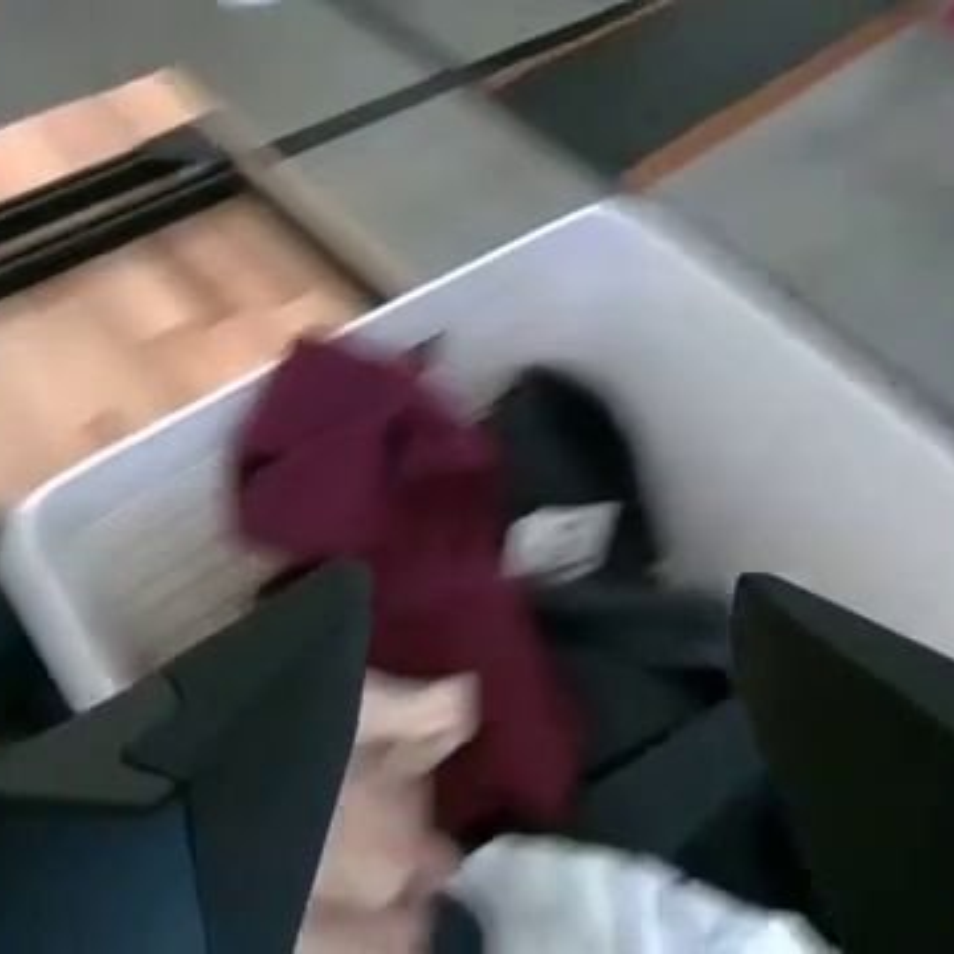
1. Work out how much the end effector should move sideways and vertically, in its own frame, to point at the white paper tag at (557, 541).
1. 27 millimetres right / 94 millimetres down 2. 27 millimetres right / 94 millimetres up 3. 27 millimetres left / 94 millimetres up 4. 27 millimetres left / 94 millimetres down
1
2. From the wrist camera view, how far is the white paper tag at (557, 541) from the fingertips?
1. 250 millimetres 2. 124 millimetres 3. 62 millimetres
1
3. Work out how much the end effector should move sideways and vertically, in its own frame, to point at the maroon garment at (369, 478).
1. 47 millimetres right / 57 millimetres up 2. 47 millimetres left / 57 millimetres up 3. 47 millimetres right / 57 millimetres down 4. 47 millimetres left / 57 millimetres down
4
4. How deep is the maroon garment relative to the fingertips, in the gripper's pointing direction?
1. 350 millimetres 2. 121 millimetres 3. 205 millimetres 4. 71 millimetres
3
